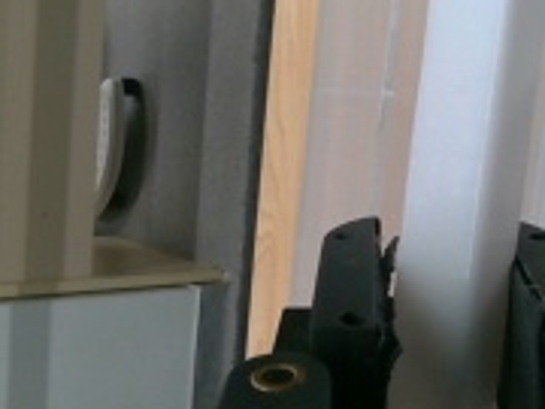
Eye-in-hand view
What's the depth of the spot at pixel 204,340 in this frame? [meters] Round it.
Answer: 1.59 m from the camera.
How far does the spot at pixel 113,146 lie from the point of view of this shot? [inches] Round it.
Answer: 75 in, roughly.
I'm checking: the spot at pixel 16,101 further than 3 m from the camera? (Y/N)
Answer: N
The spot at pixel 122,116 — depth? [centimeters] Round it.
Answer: Roughly 194 cm.
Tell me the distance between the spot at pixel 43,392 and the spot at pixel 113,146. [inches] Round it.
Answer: I'd say 30 in.
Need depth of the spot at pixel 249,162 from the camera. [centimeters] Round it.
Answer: Depth: 155 cm.
